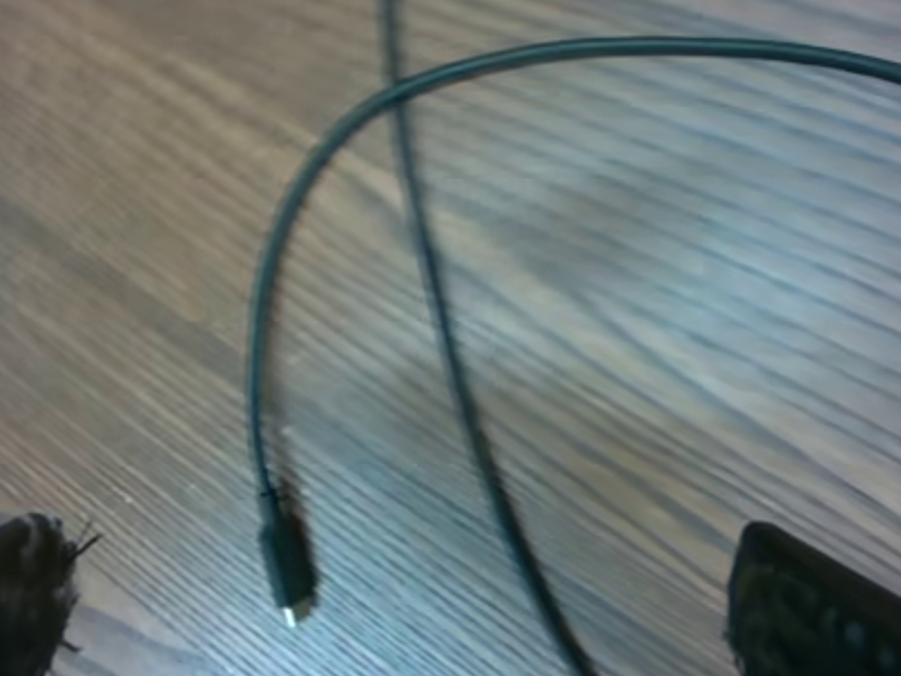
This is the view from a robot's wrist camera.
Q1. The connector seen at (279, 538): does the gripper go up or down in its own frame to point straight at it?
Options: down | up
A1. down

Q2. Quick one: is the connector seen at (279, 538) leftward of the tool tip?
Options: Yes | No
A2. Yes

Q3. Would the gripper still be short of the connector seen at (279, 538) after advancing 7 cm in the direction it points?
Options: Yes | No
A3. Yes

